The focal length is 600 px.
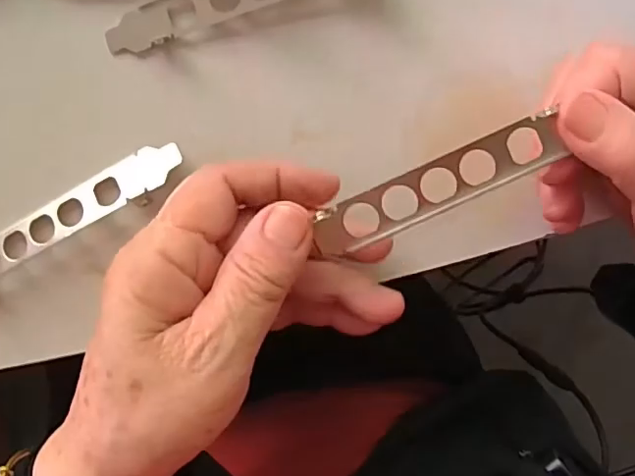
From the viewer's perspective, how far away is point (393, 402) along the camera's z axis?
14.67 inches

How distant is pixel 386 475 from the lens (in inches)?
12.40

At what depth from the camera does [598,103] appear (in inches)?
7.33

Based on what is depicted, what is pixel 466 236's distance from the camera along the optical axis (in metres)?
0.267

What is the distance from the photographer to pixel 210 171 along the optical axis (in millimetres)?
218

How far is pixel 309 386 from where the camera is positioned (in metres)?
0.385

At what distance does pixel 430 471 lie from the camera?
0.315 metres

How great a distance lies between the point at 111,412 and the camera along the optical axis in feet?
0.633
